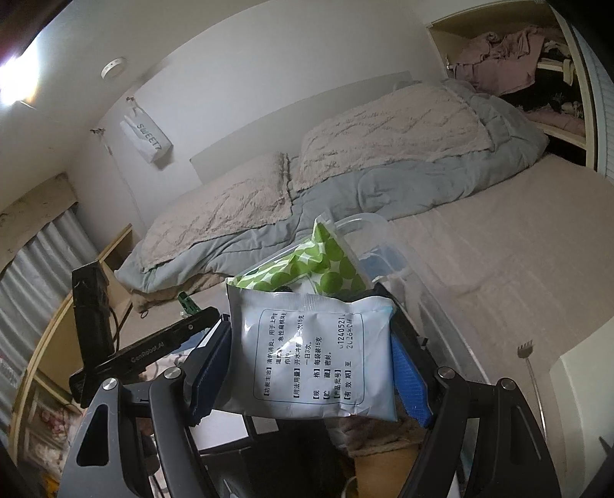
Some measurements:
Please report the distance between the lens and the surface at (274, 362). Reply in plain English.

I'd say 96mm.

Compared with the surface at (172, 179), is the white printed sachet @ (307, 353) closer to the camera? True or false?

true

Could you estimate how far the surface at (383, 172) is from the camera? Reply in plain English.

Estimated at 618mm.

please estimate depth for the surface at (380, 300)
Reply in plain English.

Its depth is about 118mm.

